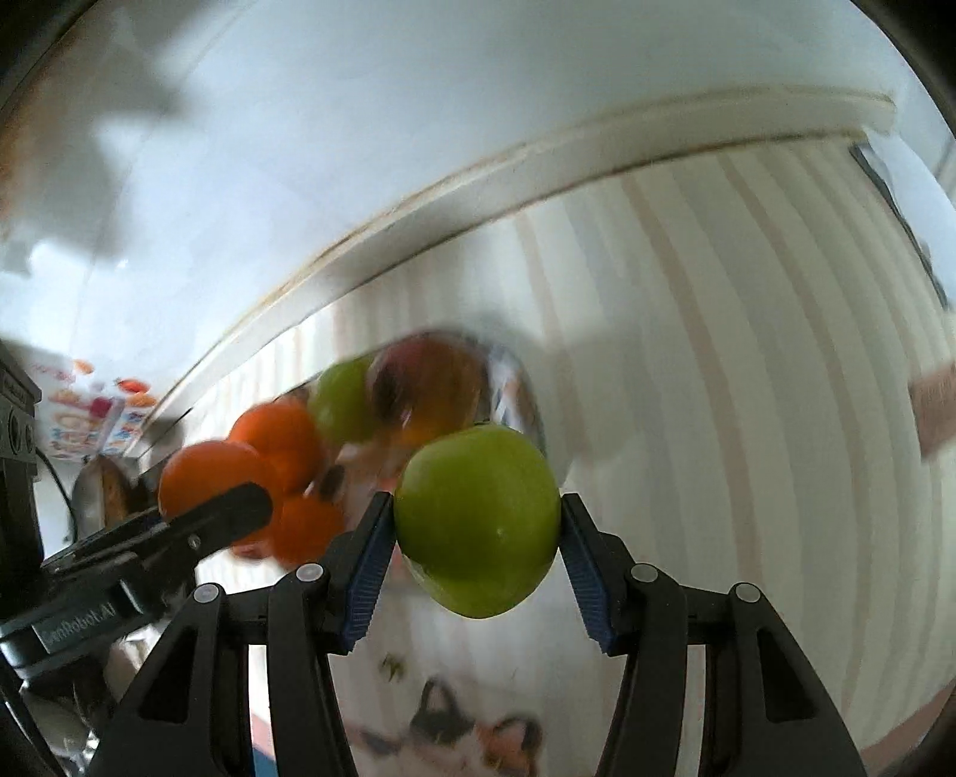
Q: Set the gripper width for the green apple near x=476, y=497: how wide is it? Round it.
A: About 2 inches.
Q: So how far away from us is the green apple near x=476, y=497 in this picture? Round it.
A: About 4 inches.
